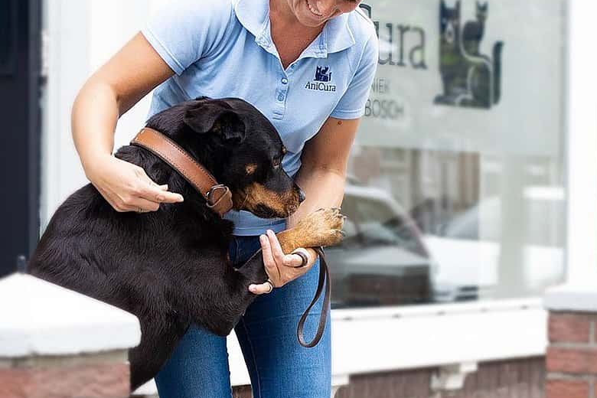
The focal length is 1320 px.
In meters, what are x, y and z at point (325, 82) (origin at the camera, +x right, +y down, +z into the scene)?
(0.06, -0.27, 3.01)

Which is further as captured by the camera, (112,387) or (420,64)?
(420,64)

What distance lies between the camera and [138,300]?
2844mm

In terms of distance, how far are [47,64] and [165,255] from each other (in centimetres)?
211

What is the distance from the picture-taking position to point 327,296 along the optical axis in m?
3.14

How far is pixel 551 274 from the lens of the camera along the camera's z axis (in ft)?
22.9

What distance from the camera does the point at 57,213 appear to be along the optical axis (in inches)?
114

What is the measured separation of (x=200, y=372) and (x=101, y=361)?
564mm

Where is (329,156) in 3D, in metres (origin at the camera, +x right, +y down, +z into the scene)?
(0.08, -0.10, 3.22)

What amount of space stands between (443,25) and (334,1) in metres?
3.58

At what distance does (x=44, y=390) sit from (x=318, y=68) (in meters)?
1.01

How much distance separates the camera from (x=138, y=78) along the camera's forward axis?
2.87m

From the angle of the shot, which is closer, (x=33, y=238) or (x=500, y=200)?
(x=33, y=238)

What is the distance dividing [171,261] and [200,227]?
11 cm

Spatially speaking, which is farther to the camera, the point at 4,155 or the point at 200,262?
the point at 4,155

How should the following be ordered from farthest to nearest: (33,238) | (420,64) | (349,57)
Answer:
(420,64) → (33,238) → (349,57)

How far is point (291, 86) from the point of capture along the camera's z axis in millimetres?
3005

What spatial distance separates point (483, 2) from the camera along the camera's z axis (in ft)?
21.6

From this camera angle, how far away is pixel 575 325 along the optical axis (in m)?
5.11

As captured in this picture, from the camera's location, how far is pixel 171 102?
3.14m

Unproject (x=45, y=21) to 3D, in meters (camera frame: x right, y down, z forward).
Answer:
(-0.92, -0.65, 4.80)

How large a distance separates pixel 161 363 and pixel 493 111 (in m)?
4.06

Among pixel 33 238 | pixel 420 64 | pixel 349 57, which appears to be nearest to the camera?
pixel 349 57
